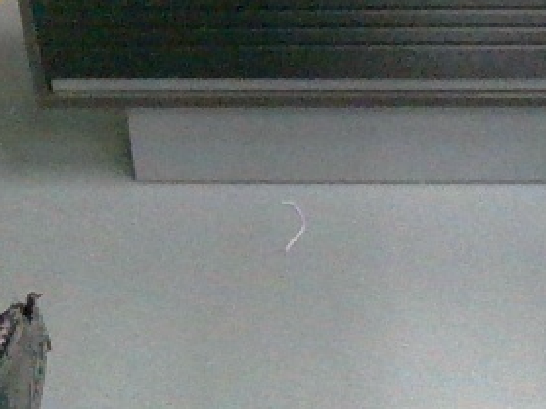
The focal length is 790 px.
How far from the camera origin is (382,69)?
92.1 cm

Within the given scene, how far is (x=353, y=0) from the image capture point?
0.870 meters

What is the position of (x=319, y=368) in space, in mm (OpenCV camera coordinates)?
(50, 172, 845)

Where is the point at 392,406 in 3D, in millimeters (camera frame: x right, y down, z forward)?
(120, 201, 806)

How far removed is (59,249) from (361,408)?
42.9 cm

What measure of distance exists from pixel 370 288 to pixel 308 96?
9.44 inches

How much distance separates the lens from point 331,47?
2.965 feet

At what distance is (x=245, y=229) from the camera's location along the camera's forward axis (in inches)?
40.11

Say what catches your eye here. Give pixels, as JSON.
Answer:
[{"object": "grey floor", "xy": [427, 331]}]

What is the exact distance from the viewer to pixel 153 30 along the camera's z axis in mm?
899

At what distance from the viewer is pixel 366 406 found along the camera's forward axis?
80.6 cm

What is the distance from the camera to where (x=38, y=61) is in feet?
3.067

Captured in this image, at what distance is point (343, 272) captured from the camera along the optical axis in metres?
0.955
